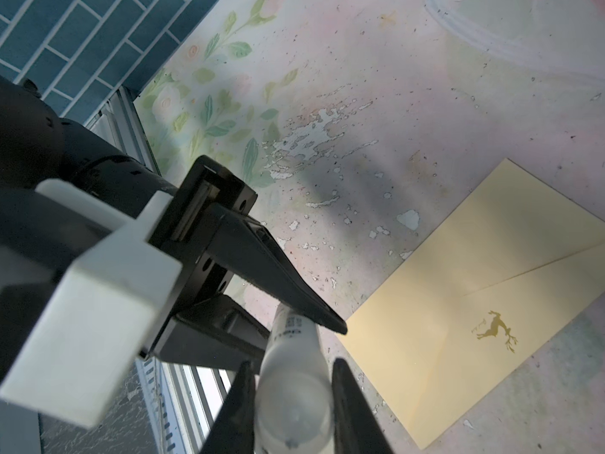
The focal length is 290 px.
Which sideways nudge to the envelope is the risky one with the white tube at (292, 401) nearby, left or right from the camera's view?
Left.
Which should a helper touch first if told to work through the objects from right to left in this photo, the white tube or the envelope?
The envelope.
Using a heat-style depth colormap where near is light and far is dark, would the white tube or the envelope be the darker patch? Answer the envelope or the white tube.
The envelope.
